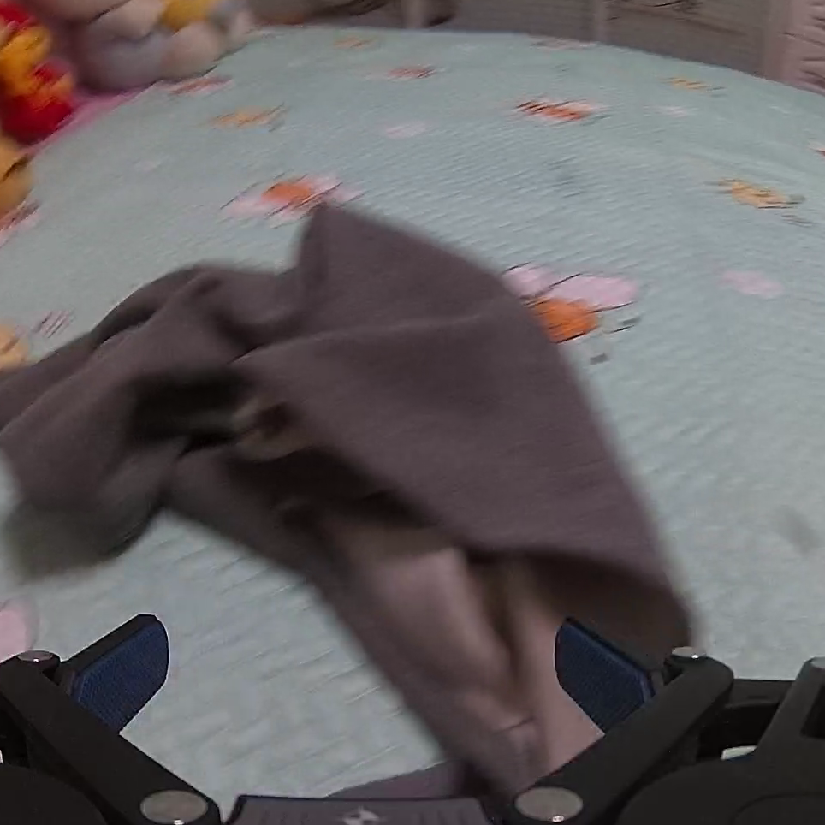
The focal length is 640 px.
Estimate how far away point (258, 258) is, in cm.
56.3
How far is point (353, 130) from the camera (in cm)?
78.6
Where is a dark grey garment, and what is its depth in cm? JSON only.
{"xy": [368, 413], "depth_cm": 30.0}
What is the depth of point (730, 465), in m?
0.372
